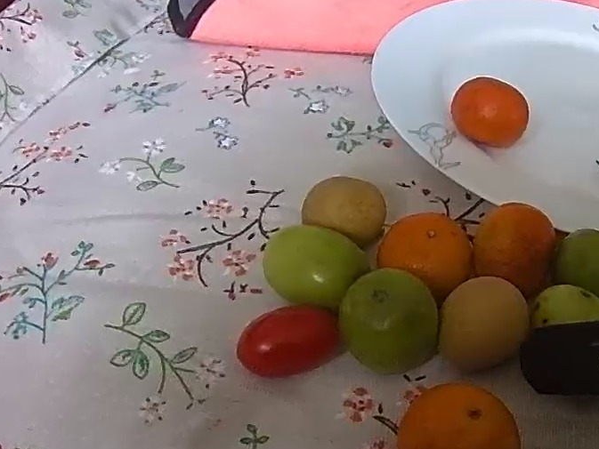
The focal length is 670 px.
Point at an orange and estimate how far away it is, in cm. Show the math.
Location: (459, 441)
Opposite edges: (398, 442), (520, 442)
Apparent size = 520 - 398 = 122 px
True size: about 3.3 cm
Depth = focal length * true size / apparent size = 670 * 3.3 / 122 = 18.1 cm
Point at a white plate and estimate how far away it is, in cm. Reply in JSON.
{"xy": [568, 56], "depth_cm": 32.3}
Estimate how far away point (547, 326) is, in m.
0.180
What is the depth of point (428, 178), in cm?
26.2
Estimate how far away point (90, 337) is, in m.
0.216
